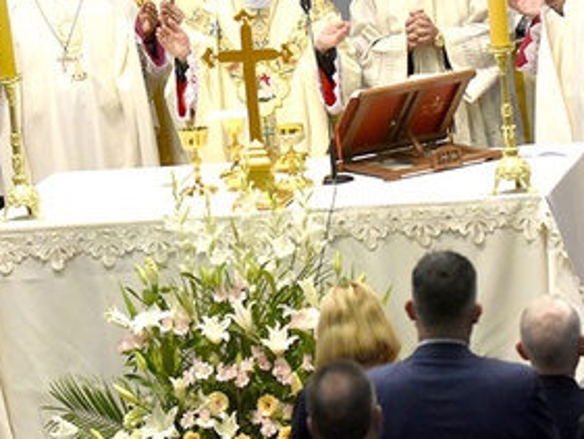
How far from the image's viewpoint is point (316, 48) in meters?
16.1

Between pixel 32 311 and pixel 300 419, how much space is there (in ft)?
13.5

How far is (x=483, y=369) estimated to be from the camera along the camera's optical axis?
30.0ft

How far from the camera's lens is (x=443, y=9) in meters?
18.5

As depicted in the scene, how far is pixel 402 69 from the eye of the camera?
18.3 m

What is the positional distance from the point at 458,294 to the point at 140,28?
26.8ft

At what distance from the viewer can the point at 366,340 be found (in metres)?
9.74

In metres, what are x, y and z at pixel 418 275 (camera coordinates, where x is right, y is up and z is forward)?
(0.29, -0.13, 9.37)

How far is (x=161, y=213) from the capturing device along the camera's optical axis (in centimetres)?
1324

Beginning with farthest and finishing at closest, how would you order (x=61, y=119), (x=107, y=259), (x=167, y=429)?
(x=61, y=119), (x=107, y=259), (x=167, y=429)

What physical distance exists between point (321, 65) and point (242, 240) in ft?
15.8

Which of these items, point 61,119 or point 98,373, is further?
point 61,119

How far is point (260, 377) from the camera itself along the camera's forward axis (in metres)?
11.0

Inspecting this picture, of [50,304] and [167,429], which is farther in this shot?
[50,304]

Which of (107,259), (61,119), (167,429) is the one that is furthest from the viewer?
(61,119)

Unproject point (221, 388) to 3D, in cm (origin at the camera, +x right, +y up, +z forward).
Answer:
(-19, -45, 1104)

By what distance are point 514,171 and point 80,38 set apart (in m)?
5.79

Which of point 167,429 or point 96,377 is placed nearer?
point 167,429

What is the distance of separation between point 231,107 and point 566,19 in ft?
4.99

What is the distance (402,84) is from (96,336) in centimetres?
131

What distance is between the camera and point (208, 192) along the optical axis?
522 inches

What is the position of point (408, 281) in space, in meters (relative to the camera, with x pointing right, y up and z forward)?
(0.37, -0.20, 12.85)

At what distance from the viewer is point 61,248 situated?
13.3 metres
